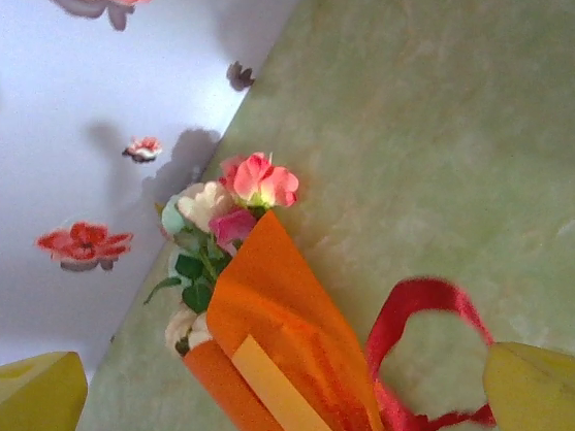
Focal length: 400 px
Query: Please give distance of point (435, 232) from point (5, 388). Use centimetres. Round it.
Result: 31 centimetres.
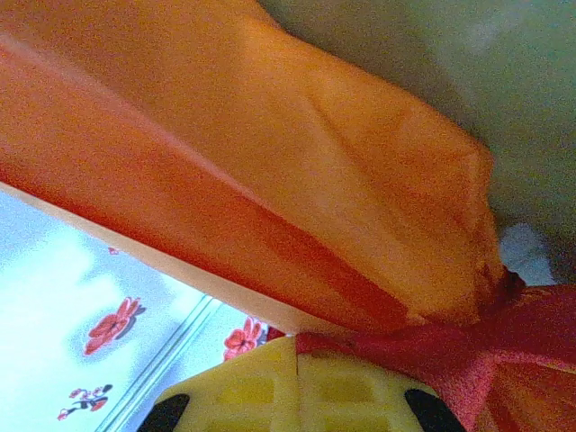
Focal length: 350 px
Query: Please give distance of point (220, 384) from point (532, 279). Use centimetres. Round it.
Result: 11 centimetres.
